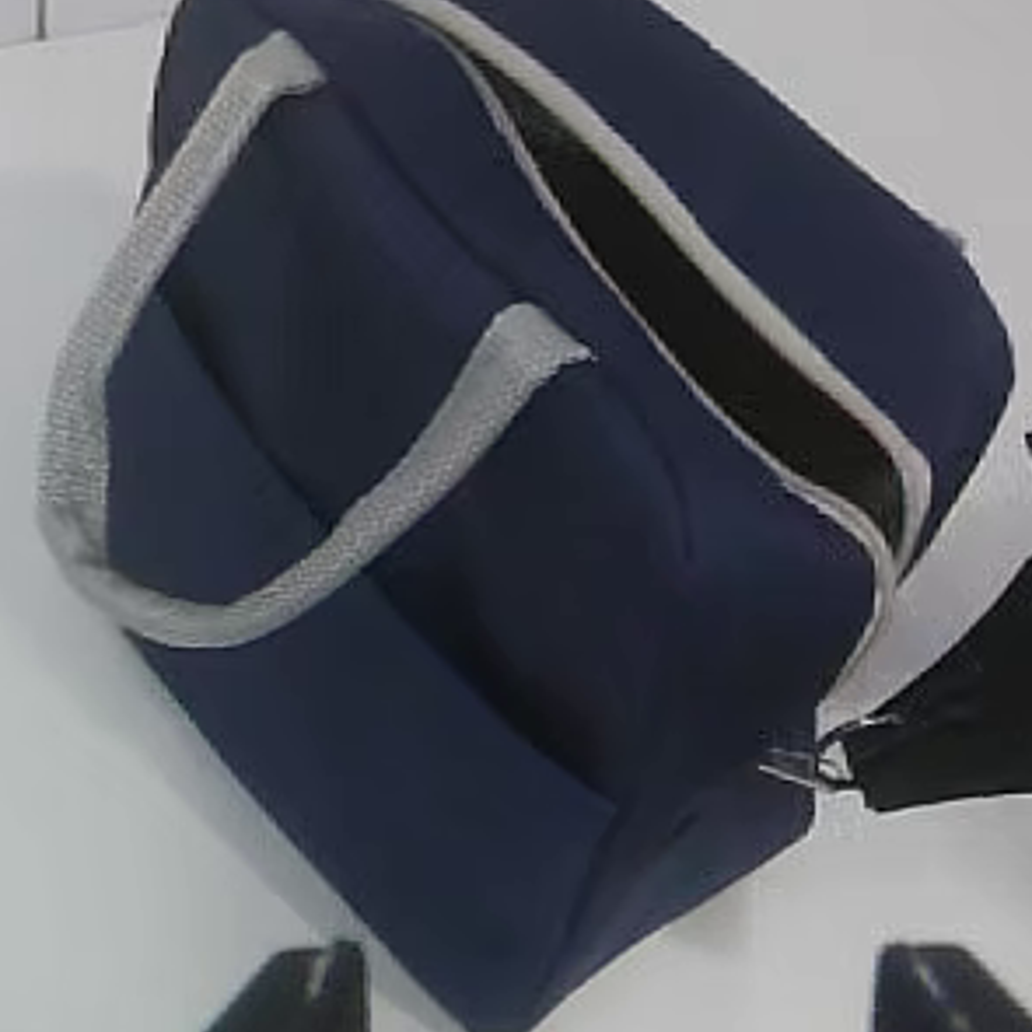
Query: In this picture, how far from the camera is the bag?
Result: about 14.8 inches
Query: Hey, how wide's the bag?
Result: about 7.9 inches
Query: Can you measure the bag seen at (x=516, y=418) to the grey strap handle seen at (x=526, y=348)?
Result: about 0.8 inches
Query: What is the depth value of the grey strap handle?
Result: about 14.2 inches
